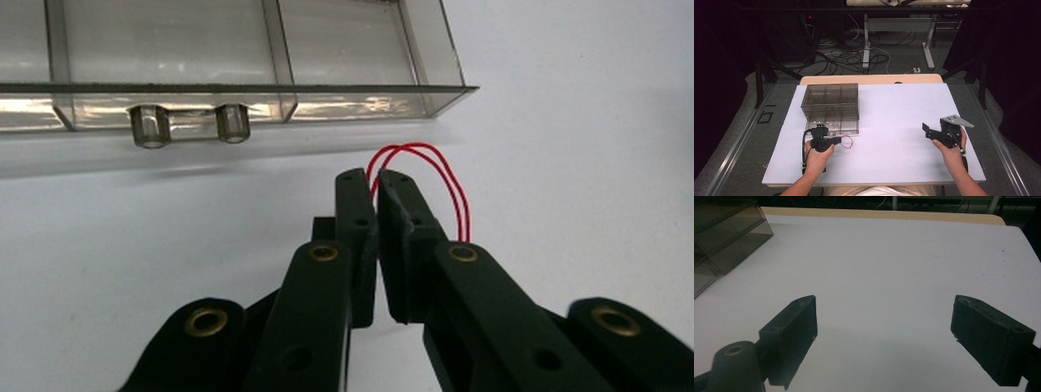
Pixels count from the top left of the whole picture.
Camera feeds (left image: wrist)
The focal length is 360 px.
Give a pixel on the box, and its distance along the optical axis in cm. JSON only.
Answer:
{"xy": [246, 99], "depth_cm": 11.7}

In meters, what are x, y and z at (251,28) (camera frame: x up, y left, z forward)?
(0.072, 0.041, 0.152)

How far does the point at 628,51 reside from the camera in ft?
0.907

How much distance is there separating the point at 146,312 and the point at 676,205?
32.6 centimetres

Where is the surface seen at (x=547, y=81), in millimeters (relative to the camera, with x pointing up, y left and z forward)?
(73, -127, 224)

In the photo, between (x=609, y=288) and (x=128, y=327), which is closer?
(x=128, y=327)

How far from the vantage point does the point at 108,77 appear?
0.409 feet

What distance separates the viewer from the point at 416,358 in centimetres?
14.1

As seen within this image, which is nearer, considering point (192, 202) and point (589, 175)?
point (192, 202)

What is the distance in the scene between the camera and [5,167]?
0.351 ft

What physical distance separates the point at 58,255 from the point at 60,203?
16mm

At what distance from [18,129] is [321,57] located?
11.3 cm

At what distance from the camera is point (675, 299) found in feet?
0.720

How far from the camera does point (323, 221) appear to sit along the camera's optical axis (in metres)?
0.094

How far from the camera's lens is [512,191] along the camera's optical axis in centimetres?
18.7

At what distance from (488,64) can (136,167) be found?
18.8cm

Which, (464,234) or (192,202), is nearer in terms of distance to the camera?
(192,202)

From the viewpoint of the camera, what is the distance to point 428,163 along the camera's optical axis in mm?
170
